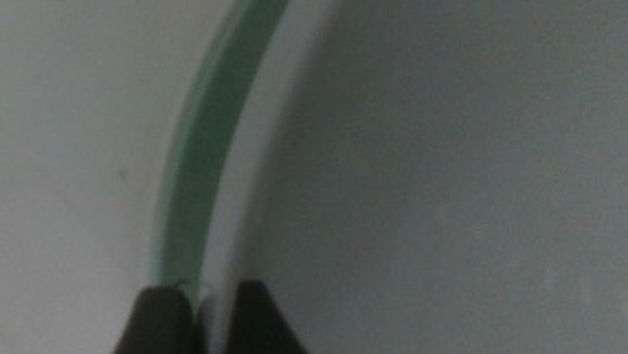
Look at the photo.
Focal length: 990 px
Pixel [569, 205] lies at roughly 5.6 inches from the camera.
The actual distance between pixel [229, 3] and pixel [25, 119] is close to 1.7 inches.
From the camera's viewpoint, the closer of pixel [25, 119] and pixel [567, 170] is pixel [567, 170].
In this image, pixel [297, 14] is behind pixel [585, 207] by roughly 1.5 inches.
